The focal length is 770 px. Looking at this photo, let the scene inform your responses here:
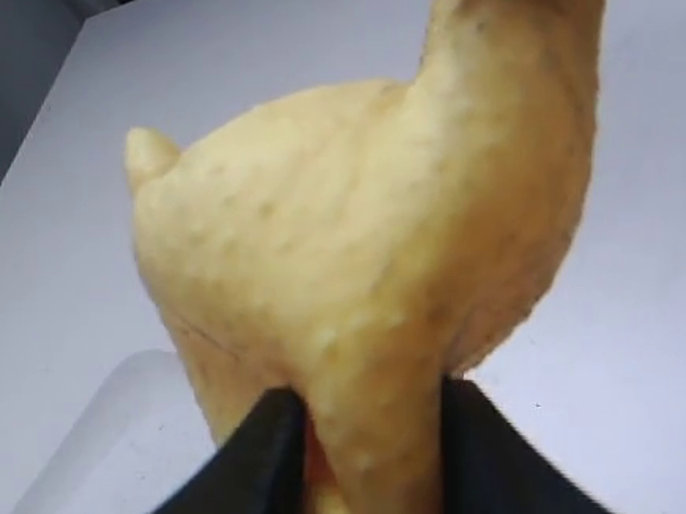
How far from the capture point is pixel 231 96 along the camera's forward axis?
2.062 feet

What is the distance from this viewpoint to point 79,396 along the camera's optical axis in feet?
1.65

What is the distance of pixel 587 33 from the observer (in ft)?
0.30

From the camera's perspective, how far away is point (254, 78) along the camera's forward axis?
24.72 inches

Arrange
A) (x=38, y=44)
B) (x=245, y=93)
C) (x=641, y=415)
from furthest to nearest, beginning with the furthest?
(x=38, y=44)
(x=245, y=93)
(x=641, y=415)

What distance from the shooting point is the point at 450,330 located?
3.61 inches

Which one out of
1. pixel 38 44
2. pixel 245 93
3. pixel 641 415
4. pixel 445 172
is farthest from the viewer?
pixel 38 44

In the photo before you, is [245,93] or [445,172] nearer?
[445,172]

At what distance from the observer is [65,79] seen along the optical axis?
0.79 meters

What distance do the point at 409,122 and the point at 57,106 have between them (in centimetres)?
74.5

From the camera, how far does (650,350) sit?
1.125 feet

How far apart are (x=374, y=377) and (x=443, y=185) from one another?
2.4 centimetres

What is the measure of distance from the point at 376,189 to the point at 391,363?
0.067 feet

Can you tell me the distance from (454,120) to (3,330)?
569 millimetres

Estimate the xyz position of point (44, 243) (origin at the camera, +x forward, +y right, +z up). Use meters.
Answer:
(0.631, -0.238, 0.011)

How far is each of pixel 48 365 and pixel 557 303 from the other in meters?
0.35

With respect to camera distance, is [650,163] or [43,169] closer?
[650,163]

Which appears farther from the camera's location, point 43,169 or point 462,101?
point 43,169

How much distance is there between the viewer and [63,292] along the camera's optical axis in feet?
1.90

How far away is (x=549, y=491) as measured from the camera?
0.274 ft

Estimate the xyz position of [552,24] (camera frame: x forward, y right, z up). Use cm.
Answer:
(8.8, 2.4, 2.6)

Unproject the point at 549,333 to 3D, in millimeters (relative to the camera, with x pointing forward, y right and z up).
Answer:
(372, 100, -37)

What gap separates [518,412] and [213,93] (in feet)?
1.31
